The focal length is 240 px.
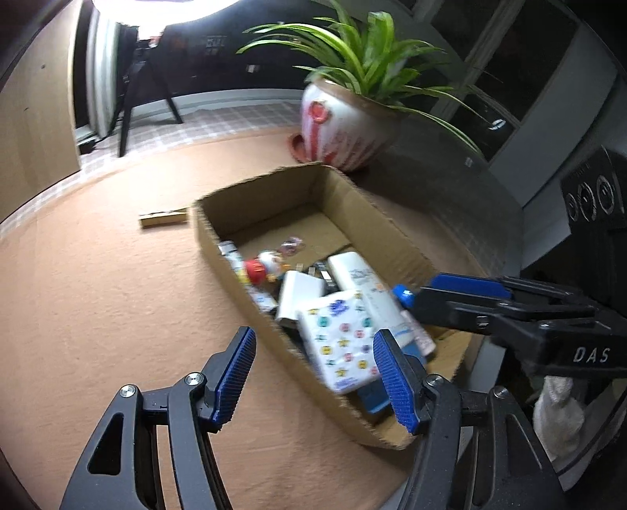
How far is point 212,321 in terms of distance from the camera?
7.83 inches

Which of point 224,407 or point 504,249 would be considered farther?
point 504,249

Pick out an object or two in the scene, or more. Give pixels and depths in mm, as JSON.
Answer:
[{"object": "small wooden block", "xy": [162, 218], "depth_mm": 225}]

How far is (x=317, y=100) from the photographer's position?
0.887ft

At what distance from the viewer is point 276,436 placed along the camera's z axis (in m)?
0.162

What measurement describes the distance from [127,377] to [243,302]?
0.423 feet

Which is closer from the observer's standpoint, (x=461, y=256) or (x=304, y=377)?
(x=304, y=377)

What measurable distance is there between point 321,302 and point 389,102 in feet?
1.006

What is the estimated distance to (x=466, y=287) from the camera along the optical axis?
0.475 feet

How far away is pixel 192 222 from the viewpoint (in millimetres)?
246

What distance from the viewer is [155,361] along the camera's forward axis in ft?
0.529

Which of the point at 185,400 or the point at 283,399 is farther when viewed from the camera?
the point at 283,399

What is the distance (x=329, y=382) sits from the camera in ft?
0.512

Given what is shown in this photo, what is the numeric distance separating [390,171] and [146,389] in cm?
53.5

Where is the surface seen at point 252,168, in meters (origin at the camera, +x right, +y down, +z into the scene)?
(-0.091, -0.147, 0.328)

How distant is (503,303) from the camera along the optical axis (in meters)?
0.091

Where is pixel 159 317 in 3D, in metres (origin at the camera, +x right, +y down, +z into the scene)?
(-0.140, 0.045, 0.182)

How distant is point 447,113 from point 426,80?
0.902 ft
